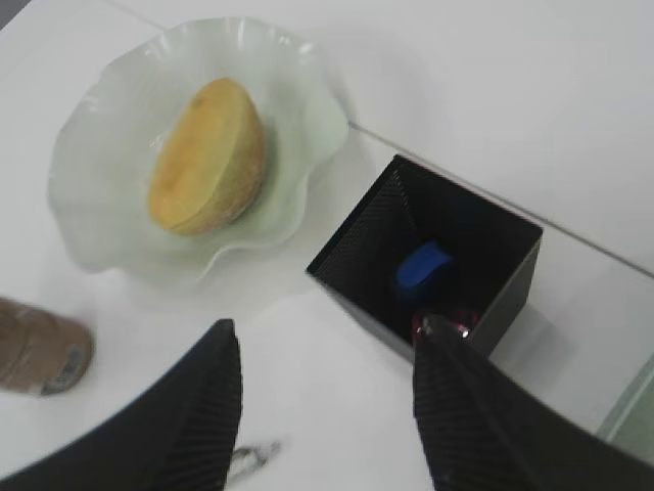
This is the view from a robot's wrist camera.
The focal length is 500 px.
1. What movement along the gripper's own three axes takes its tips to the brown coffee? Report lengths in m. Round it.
Left 0.17 metres; down 0.13 metres; forward 0.16 metres
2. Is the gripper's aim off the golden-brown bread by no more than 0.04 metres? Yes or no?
No
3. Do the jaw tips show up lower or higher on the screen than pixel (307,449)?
Higher
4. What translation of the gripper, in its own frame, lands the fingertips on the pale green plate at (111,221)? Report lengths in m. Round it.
Left 0.15 metres; down 0.08 metres; forward 0.24 metres
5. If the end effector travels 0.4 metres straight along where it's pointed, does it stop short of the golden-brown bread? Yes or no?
No
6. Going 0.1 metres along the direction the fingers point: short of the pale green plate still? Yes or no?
Yes
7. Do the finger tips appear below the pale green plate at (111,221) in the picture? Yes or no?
Yes
